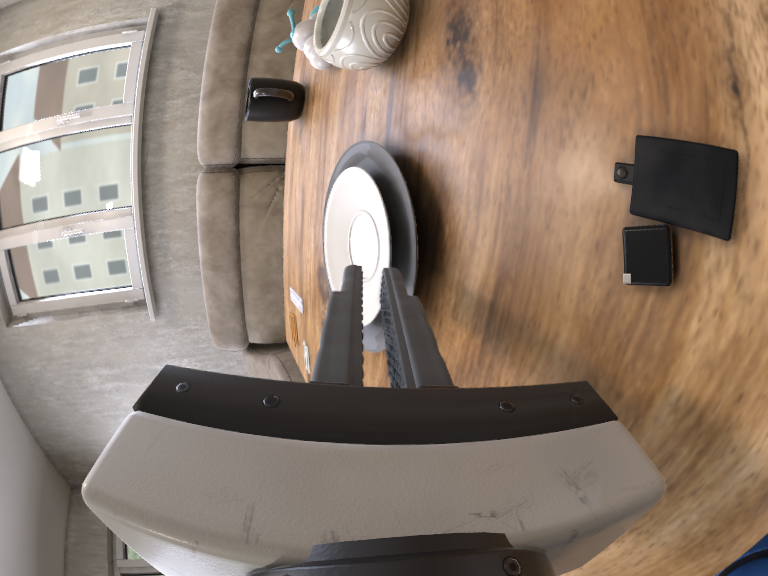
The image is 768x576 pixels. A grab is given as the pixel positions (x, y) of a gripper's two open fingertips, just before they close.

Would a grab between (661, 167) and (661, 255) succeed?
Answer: No

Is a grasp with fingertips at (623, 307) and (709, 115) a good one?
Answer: Yes

